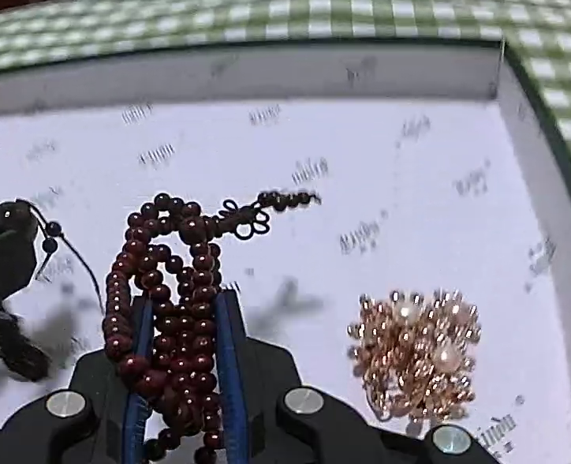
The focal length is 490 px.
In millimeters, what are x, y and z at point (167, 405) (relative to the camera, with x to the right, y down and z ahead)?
(-23, 36, 93)

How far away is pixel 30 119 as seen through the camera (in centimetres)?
26.5

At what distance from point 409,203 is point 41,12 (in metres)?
0.402

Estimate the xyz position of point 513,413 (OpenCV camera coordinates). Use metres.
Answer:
(0.077, 0.059, 0.138)

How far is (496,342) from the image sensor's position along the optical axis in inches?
6.08

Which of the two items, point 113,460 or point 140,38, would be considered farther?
point 140,38

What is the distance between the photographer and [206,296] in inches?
4.54

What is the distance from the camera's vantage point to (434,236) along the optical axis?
186mm

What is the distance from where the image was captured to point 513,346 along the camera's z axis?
152 millimetres

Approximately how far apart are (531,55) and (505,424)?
0.230 m

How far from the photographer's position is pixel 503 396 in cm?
14.2

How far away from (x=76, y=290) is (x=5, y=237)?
0.181 ft

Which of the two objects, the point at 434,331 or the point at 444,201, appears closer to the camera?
the point at 434,331

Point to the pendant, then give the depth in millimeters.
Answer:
[10, 216], 138 millimeters

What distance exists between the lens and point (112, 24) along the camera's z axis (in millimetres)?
351

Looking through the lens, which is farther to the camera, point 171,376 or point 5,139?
point 5,139

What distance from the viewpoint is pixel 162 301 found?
0.111 meters

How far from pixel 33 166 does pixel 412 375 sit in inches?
8.42
